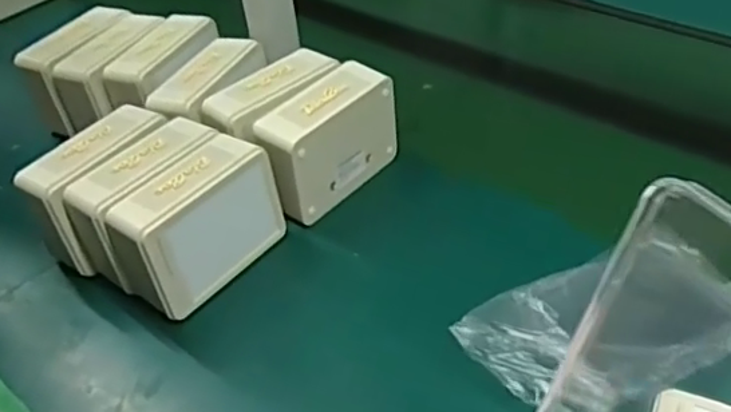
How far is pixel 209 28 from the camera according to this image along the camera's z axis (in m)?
0.832

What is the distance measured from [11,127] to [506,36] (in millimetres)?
745

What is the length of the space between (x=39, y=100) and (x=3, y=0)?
36.8 centimetres

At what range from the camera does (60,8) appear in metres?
1.155

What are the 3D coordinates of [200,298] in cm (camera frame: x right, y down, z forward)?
(-14.3, 8.0, 64.6)

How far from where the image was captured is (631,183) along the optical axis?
0.801m

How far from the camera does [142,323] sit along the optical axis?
0.639 metres

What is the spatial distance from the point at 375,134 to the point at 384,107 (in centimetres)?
2.8

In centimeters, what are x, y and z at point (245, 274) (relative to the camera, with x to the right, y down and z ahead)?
(-10.8, 6.2, 67.5)

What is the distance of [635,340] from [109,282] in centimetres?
45.4

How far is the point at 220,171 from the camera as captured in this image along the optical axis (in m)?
0.620

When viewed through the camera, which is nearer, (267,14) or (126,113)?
(126,113)

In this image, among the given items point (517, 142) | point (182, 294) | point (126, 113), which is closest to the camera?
point (182, 294)

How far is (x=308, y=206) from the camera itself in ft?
2.290

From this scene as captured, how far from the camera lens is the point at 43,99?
79.8 centimetres

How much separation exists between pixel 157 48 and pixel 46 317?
0.298 metres

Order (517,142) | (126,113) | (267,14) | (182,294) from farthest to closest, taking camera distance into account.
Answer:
(517,142) → (267,14) → (126,113) → (182,294)

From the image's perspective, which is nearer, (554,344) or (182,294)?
(554,344)

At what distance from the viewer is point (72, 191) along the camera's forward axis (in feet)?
2.057

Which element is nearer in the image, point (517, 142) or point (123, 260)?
point (123, 260)

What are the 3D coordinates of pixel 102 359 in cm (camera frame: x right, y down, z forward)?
(-21.7, 12.6, 61.8)

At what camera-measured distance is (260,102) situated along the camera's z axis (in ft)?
2.263

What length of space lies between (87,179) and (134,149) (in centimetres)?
4.7
